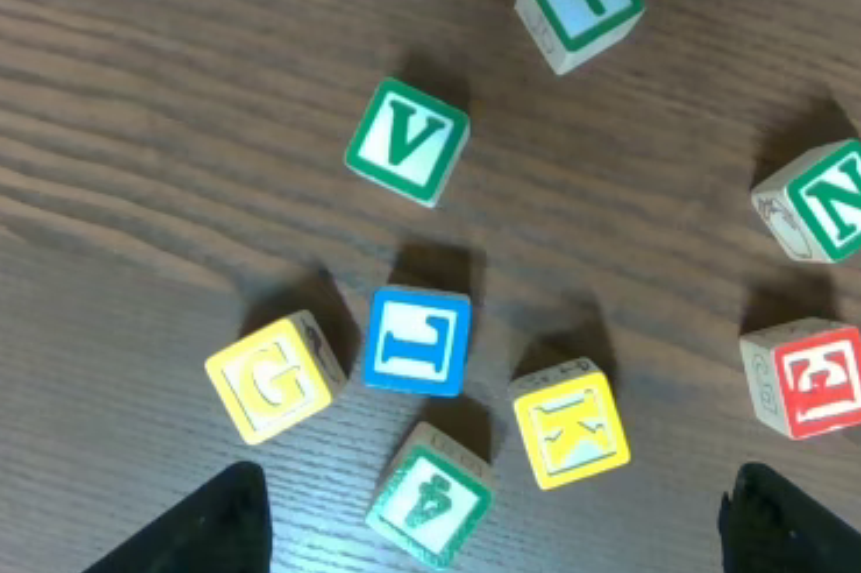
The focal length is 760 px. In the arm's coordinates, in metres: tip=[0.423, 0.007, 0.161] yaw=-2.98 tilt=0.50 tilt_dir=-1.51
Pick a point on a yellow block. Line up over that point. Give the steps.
Yellow block: at (566, 413)
Spot straight below the gripper: (463, 369)
Offset right in the image ~ 0.031 m
Offset up in the image ~ -0.013 m
Image right, in the arm's axes = (cos(yaw), sin(yaw)) = (cos(-2.98), sin(-2.98)) = (-0.987, -0.161)
Image up, in the arm's axes = (-sin(yaw), cos(yaw)) = (0.161, -0.987)
Move = offset right * image right + offset up * image up = 0.031 * (-0.987, -0.161) + (-0.013) * (0.161, -0.987) = (-0.033, 0.008) m
Target = tip + move = (0.423, 0.007) + (-0.033, 0.008) = (0.390, 0.015) m
Length of the move = sqrt((-0.033)**2 + 0.008**2) = 0.034 m
Lined up before the move (within 0.02 m)? 0.034 >= 0.02, so no
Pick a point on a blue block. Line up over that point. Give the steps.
Blue block: at (422, 320)
Spot straight below the gripper: (463, 369)
Offset right in the image ~ -0.013 m
Offset up in the image ~ 0.014 m
Image right, in the arm's axes = (cos(yaw), sin(yaw)) = (cos(-2.98), sin(-2.98)) = (-0.987, -0.161)
Image up, in the arm's axes = (-sin(yaw), cos(yaw)) = (0.161, -0.987)
Move = offset right * image right + offset up * image up = -0.013 * (-0.987, -0.161) + 0.014 * (0.161, -0.987) = (0.015, -0.012) m
Target = tip + move = (0.423, 0.007) + (0.015, -0.012) = (0.438, -0.005) m
Length of the move = sqrt(0.015**2 + (-0.012)**2) = 0.019 m
Lined up before the move (within 0.02 m)? 0.019 < 0.02, so yes
